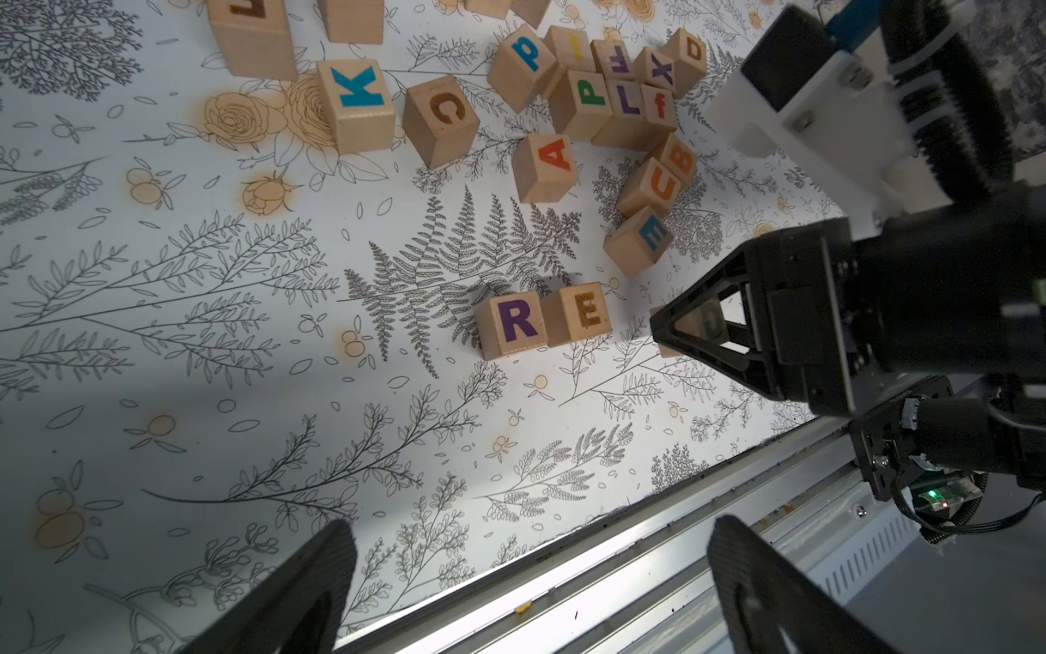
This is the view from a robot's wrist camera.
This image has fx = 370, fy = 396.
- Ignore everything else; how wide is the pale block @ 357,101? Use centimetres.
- about 3 cm
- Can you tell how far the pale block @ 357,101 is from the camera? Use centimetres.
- about 18 cm
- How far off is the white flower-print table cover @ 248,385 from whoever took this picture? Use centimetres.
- about 17 cm
